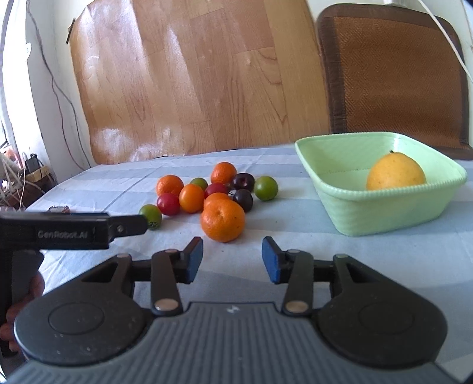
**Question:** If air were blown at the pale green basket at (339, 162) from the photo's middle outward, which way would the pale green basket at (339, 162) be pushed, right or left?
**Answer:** right

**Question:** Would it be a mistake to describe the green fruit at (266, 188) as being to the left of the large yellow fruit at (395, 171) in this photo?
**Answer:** no

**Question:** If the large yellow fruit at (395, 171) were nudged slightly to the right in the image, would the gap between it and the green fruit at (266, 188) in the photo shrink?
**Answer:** no

